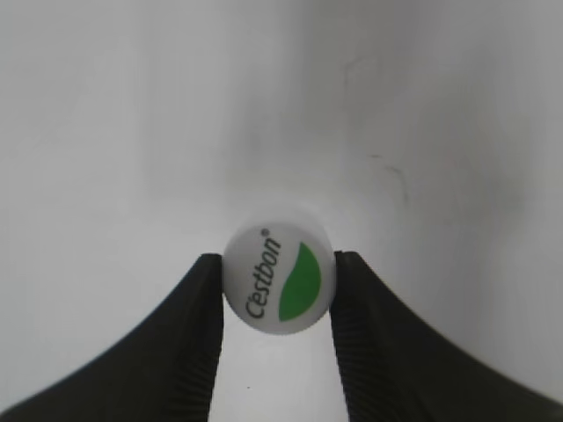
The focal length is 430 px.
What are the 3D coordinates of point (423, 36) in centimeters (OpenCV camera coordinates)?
(5.1, -5.8, 15.9)

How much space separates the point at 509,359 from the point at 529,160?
81 mm

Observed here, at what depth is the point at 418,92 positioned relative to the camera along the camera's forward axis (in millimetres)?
162

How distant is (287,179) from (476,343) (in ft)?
0.333

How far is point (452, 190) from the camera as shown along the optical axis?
16.7 cm

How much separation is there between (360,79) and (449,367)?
0.389ft

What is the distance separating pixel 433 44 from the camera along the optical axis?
15.9 centimetres

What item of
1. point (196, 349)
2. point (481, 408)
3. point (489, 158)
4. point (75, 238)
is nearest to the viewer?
point (481, 408)

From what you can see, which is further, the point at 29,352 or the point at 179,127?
the point at 29,352

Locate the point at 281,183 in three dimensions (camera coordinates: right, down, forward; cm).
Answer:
(-0.1, -0.5, 17.2)

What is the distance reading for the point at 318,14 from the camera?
6.32 inches

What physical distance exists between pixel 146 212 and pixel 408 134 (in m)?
0.110

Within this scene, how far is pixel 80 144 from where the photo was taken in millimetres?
177

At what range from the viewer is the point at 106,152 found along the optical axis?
17.7cm

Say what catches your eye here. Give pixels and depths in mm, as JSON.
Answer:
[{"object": "cap", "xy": [279, 280], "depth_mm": 110}]

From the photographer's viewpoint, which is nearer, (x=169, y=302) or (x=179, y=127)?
(x=169, y=302)

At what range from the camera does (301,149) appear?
0.556 ft

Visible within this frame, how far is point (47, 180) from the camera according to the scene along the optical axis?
18.1cm
